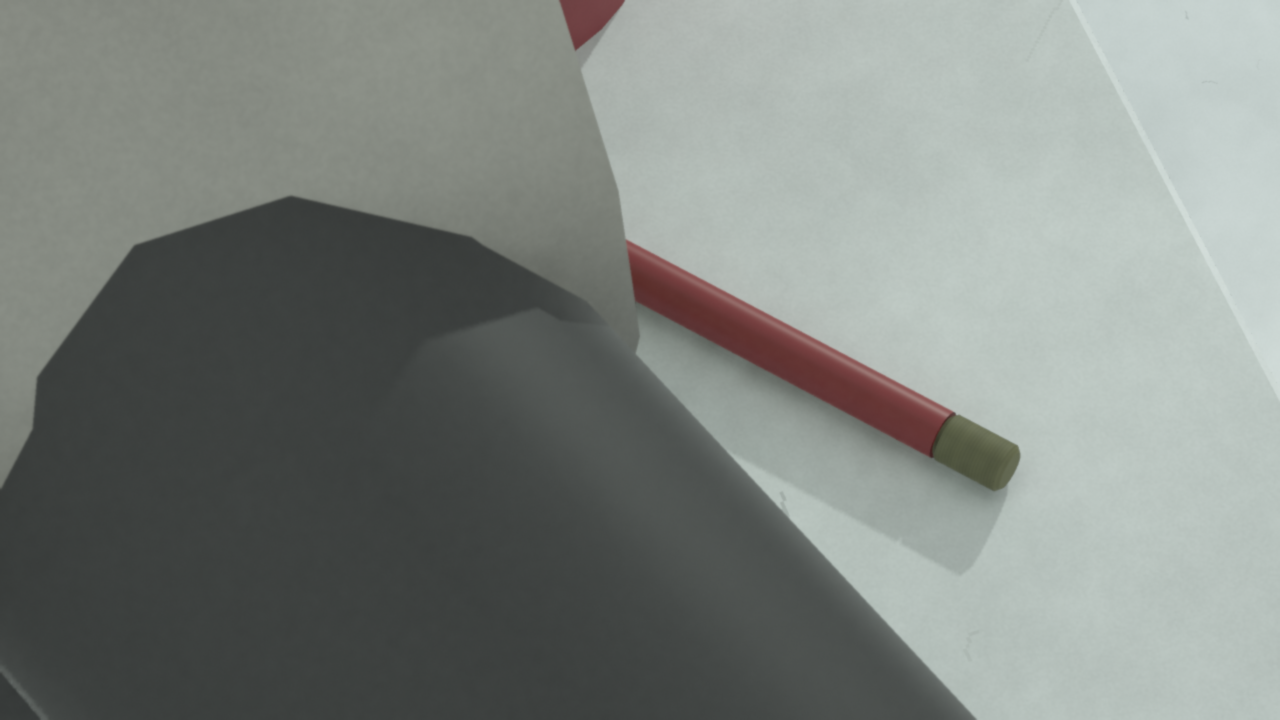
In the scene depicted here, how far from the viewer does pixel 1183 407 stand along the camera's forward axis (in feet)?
3.229

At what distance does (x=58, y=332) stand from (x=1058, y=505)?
0.431 m

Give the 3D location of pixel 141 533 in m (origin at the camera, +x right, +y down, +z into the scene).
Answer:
(-0.053, 0.019, 0.561)

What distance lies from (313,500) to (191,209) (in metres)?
0.036

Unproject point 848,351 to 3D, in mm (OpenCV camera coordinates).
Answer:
(39, -2, 991)

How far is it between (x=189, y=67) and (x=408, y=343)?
3.8 cm

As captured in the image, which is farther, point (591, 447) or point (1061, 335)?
point (1061, 335)

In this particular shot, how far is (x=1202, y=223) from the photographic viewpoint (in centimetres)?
204.5

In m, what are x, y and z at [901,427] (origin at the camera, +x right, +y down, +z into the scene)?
(0.048, 0.013, 0.973)

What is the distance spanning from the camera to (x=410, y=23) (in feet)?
1.883

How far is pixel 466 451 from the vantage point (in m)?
0.558

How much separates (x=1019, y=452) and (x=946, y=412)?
0.015m

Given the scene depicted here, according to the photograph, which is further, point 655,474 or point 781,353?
point 781,353

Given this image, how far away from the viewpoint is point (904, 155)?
1.017 meters

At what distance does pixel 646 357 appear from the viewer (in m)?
0.991

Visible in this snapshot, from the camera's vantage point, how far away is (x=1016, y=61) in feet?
3.379

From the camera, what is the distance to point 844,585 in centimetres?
57.7

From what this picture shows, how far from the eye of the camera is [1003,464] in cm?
96.7

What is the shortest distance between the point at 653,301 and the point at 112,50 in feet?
1.404

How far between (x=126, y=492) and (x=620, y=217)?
0.217ft
